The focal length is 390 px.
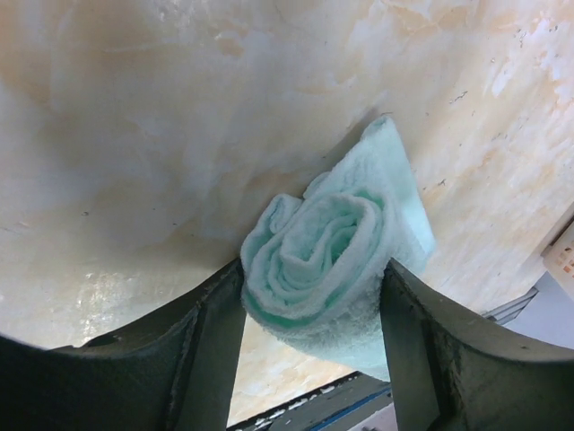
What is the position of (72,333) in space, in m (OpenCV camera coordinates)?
(-0.068, 0.037, 0.126)

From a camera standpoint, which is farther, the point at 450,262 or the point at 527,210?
the point at 527,210

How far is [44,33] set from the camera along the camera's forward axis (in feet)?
0.249

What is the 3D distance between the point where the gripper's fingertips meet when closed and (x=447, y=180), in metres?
0.108

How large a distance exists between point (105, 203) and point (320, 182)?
72mm

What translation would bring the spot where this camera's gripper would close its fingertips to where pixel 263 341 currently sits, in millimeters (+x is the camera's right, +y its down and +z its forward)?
(-21, 46, 52)

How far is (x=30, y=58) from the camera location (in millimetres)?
77

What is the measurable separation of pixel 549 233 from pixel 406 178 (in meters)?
0.400

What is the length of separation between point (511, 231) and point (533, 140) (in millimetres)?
131

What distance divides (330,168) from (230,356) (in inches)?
2.94

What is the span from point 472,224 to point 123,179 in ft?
0.820

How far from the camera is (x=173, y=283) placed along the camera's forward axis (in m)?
0.137

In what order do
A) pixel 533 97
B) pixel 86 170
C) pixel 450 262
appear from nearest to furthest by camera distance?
1. pixel 86 170
2. pixel 533 97
3. pixel 450 262

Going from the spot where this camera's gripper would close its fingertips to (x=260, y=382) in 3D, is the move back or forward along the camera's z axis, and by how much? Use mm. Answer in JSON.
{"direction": "forward", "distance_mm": 81}

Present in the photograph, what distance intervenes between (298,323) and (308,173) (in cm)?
5.3

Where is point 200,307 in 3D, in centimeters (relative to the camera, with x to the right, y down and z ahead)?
(-2.1, 2.2, 9.4)

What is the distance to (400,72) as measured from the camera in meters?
0.137

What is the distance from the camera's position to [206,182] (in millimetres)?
119

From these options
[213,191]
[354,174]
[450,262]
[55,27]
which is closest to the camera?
[55,27]

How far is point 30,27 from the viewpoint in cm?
7.4

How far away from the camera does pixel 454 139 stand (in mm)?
187

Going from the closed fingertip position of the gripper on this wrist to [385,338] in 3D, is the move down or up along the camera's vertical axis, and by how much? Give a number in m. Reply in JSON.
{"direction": "down", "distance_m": 0.022}

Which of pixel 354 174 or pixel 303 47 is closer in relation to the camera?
pixel 303 47

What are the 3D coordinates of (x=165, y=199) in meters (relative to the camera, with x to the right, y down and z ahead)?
(-0.035, -0.005, 0.114)

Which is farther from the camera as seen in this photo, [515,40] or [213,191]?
[515,40]

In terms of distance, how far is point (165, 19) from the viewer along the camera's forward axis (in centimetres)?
8.5

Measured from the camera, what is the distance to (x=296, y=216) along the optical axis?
138 millimetres
